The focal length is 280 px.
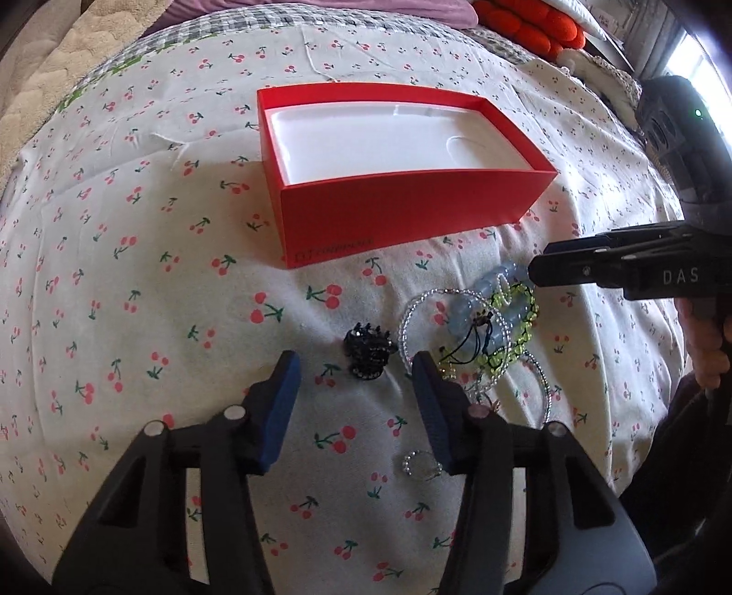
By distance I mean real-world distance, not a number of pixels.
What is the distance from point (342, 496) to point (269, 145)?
160 millimetres

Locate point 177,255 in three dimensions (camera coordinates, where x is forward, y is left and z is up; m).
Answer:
(0.127, 0.093, 0.017)

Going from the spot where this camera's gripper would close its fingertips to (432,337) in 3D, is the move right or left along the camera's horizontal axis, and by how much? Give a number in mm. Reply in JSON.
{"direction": "right", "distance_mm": 40}

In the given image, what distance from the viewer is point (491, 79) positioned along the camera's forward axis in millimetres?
282

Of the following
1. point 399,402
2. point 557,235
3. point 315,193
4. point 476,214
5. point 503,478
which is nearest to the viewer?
point 503,478

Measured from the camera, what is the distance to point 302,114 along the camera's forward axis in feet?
0.46

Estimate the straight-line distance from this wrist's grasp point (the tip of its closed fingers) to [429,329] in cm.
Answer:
4.3

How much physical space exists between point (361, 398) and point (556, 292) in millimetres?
151

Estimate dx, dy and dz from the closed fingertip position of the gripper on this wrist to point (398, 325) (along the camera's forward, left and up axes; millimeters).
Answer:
(10, -23, 16)

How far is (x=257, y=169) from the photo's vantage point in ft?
0.55

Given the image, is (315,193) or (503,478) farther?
(315,193)

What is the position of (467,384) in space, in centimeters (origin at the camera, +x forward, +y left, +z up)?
(13.3, -6.0, -5.0)

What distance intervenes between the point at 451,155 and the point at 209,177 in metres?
0.15

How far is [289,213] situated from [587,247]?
18.4 cm

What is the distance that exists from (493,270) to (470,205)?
0.05 m

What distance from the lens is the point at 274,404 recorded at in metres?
0.08

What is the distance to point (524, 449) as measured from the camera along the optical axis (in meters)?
0.06

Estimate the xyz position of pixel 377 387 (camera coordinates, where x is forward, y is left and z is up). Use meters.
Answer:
(0.126, -0.011, -0.046)

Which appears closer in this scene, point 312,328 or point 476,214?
point 312,328

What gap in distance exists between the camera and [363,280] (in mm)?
144

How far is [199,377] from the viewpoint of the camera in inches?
4.29

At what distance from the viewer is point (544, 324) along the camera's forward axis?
16.0 cm

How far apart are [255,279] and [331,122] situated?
10.2cm

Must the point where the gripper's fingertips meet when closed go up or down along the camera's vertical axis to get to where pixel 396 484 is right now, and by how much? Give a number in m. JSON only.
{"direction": "down", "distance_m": 0.055}

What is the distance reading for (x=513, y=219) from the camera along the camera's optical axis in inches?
7.20

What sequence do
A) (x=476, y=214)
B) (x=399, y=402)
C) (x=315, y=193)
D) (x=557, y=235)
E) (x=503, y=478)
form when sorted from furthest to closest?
(x=557, y=235), (x=476, y=214), (x=399, y=402), (x=315, y=193), (x=503, y=478)
